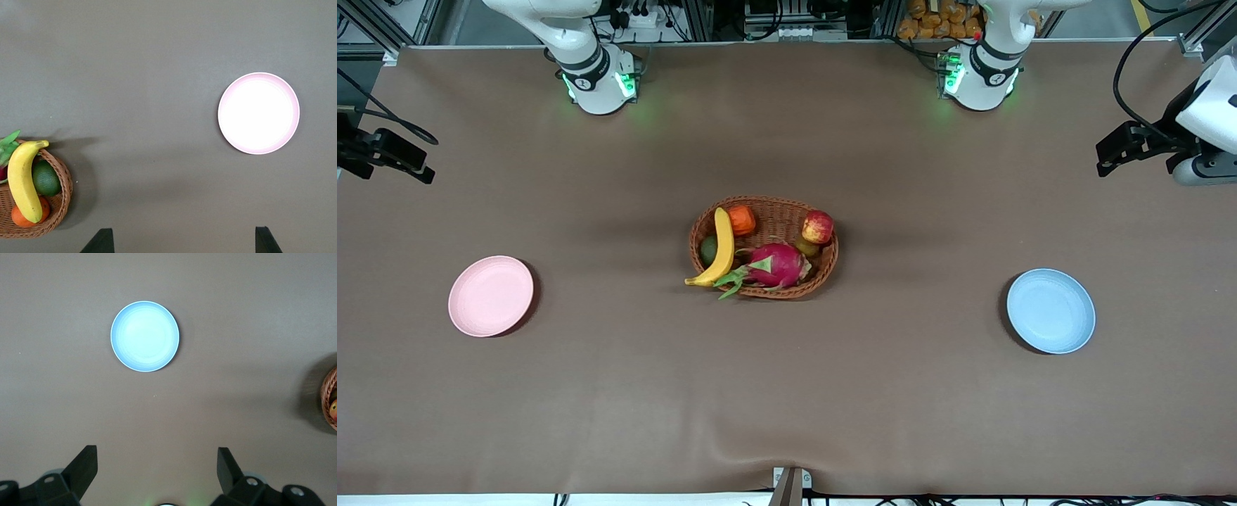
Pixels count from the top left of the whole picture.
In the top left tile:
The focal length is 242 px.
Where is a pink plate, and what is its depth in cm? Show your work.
Position in the image: (257, 113)
Edges: (218, 113), (300, 113)
Span in pixels = 300 - 218 = 82 px
Physical span ≈ 19.6 cm
Depth = focal length * physical span / span in pixels = 242 * 19.6 / 82 = 57.8 cm
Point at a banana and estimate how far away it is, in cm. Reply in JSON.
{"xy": [23, 177], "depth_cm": 52.9}
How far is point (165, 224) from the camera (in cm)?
64.5
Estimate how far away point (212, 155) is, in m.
0.617
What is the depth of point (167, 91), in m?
0.598
